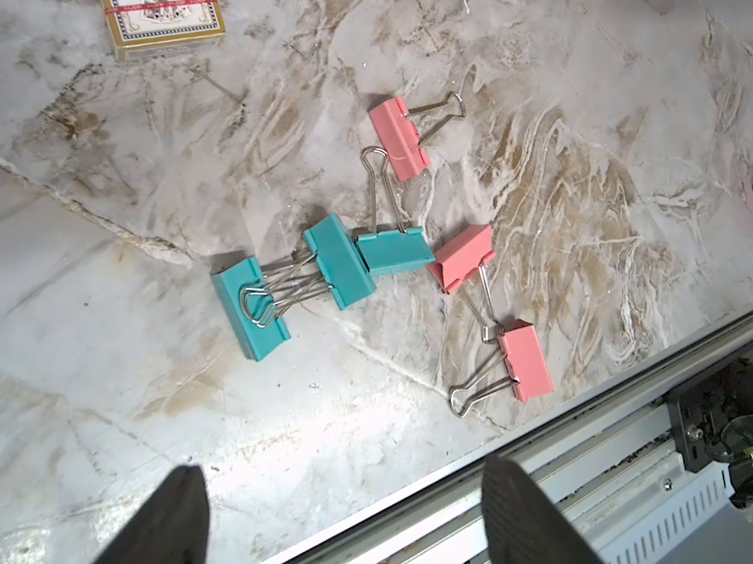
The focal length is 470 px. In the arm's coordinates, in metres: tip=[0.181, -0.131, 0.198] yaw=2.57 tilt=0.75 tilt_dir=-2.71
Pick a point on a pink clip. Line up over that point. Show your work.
Pink clip: at (464, 255)
Where the gripper would land: (194, 363)
Offset right in the picture ~ 0.176 m
Offset up in the picture ~ 0.059 m
Picture right, in the arm's axes = (cos(yaw), sin(yaw)) = (cos(2.57), sin(2.57)) = (-0.841, 0.541)
Picture up, in the arm's axes = (-sin(yaw), cos(yaw)) = (-0.541, -0.841)
Move = offset right * picture right + offset up * picture up = 0.176 * (-0.841, 0.541) + 0.059 * (-0.541, -0.841) = (-0.180, 0.046) m
New position = tip + move = (0.181, -0.131) + (-0.180, 0.046) = (0.001, -0.085) m
Length of the move = sqrt((-0.180)**2 + 0.046**2) = 0.186 m
Lined up before moving (within 0.02 m)? 0.186 >= 0.02, so no
